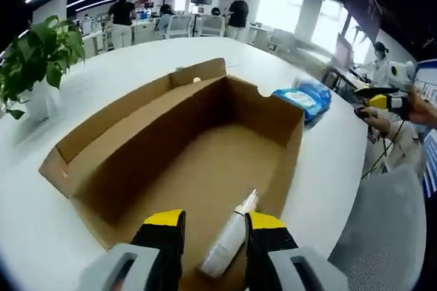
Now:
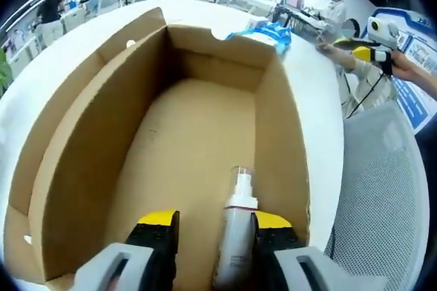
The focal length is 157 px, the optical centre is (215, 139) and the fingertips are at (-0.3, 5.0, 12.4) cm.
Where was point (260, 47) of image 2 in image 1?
[293, 109]
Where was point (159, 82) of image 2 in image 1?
[212, 117]
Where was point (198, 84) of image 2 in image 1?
[240, 128]
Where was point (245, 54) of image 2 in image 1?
[280, 112]
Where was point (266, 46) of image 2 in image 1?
[300, 108]
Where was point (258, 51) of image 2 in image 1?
[290, 111]
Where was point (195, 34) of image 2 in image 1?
[245, 88]
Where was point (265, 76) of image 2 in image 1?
[294, 132]
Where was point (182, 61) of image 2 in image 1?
[233, 105]
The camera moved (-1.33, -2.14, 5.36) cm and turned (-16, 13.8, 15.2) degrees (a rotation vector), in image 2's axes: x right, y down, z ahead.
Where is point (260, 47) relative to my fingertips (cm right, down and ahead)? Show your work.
Match in image 1: (293, 109)
Lens distortion: large, but it mostly cancels out here
With the camera's turn undone = (293, 109) rotated by (16, -13.8, -15.2) degrees = (240, 49)
Parallax in x = 240 - 260 = -20 px
Pixels from centre = 240 - 215 = 25 px
Depth = (focal length * move right - pixels from centre * move ahead) / parallax = (157 * (-1.33) - 25 * 5.36) / (-20) = (-208.81 - 134) / (-20) = -342.81 / (-20) = 17.1 cm
Right of the camera: about 5.8 cm
Down from the camera: about -11.8 cm
Offset = (right, down, depth) - fingertips = (5.8, -11.8, 17.1) - (-0.3, 5.0, 12.4) = (6.1, -16.8, 4.7) cm
Is that point where the fingertips would close? no
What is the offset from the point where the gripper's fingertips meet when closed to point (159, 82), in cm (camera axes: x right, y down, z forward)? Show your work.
Match in image 1: (212, 117)
Lens distortion: small
With the camera's turn undone = (212, 117) rotated by (16, -13.8, -15.2) degrees = (159, 75)
Parallax in y = 75 - 82 = -7 px, too small to triangulate
Depth: about 20.5 cm
Right of the camera: about -8.0 cm
Down from the camera: about -8.3 cm
Offset = (right, down, depth) - fingertips = (-8.0, -8.3, 20.5) - (-0.3, 5.0, 12.4) = (-7.7, -13.3, 8.1) cm
Is that point where the fingertips would close? no
